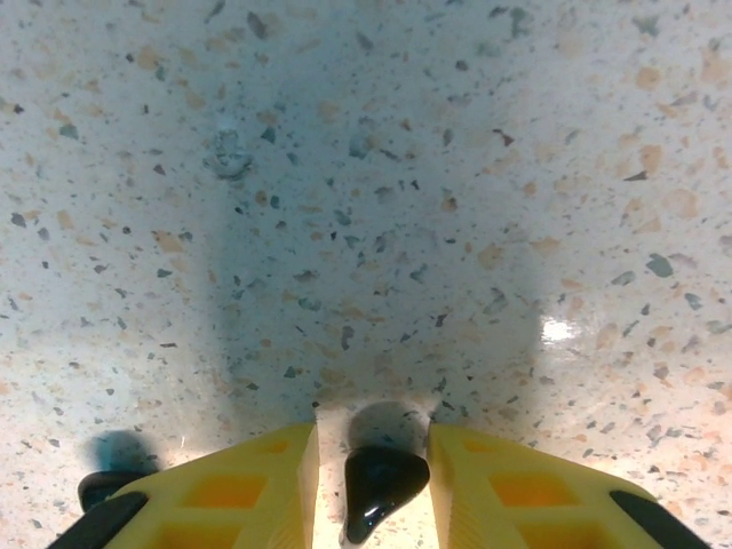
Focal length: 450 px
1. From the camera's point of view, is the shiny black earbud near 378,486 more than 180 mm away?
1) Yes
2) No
2
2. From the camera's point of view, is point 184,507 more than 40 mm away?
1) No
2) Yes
2
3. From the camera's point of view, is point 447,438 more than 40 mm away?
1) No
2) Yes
2
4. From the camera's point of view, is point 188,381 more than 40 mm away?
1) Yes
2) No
1
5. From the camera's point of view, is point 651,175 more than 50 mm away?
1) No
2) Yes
2
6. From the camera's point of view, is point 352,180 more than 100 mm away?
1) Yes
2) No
2
